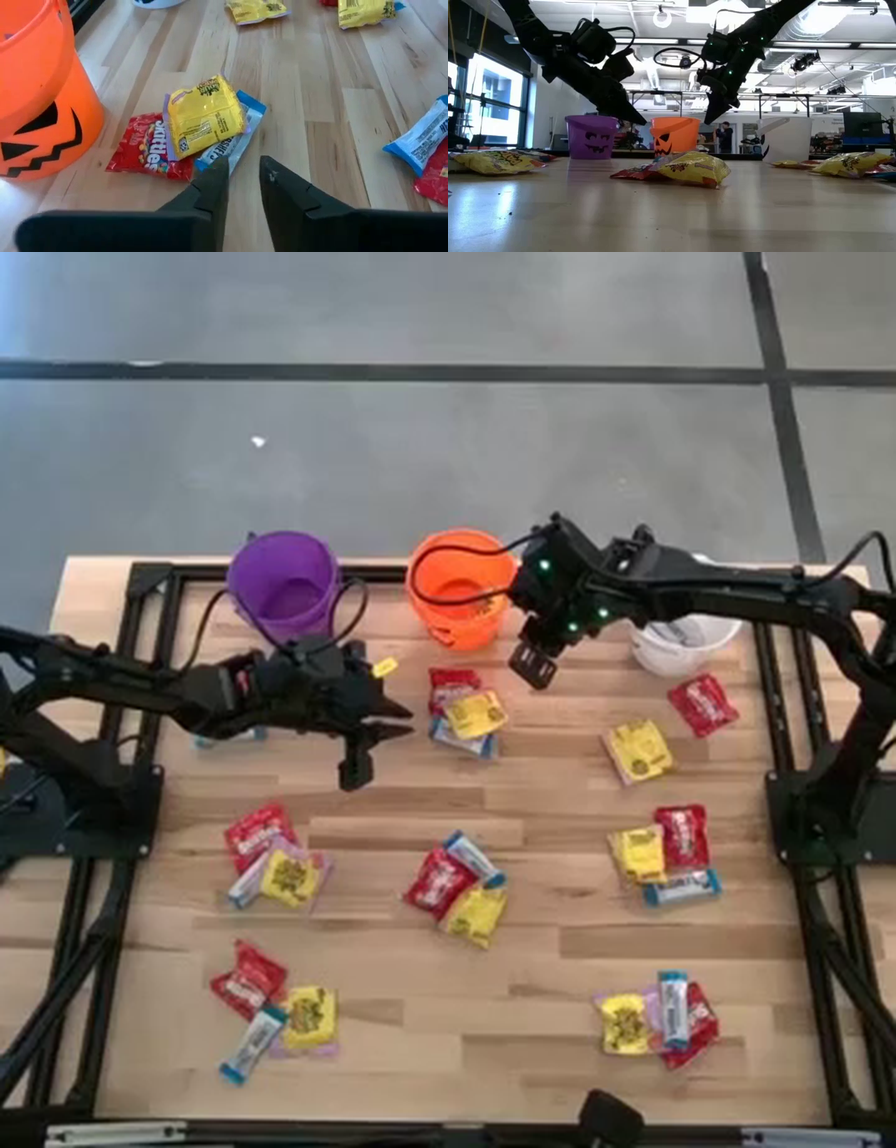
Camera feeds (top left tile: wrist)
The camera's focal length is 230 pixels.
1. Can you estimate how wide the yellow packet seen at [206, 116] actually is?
0.072 metres
